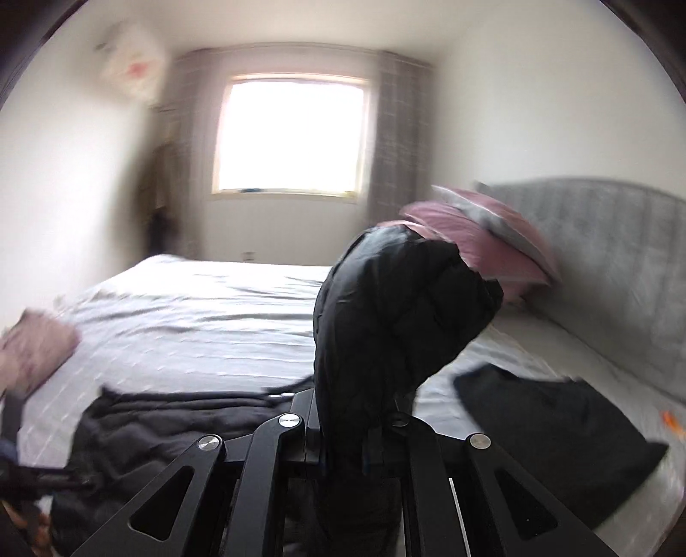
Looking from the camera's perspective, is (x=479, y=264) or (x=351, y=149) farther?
(x=351, y=149)

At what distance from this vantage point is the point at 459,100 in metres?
1.70

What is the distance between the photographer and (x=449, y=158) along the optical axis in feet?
6.64

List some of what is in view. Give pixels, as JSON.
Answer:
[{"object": "grey padded headboard", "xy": [600, 257]}]

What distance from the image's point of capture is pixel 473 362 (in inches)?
23.13

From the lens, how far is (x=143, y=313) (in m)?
0.67

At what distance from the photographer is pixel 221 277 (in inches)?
45.23

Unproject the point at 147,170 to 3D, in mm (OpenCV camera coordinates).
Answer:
(-1754, -1157, 1639)

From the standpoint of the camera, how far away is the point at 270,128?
220.3 centimetres

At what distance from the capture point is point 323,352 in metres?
0.08

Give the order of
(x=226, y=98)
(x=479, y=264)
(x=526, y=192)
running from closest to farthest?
(x=479, y=264) → (x=526, y=192) → (x=226, y=98)

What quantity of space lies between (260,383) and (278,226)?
2.31 meters

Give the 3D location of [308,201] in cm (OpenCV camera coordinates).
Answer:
(-36.3, -99.1, 248.9)

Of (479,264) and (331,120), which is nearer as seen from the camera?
(479,264)

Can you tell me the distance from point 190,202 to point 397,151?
6.854ft

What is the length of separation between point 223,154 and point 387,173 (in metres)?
1.68

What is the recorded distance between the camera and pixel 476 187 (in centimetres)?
157.8

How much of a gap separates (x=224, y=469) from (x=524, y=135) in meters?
1.88
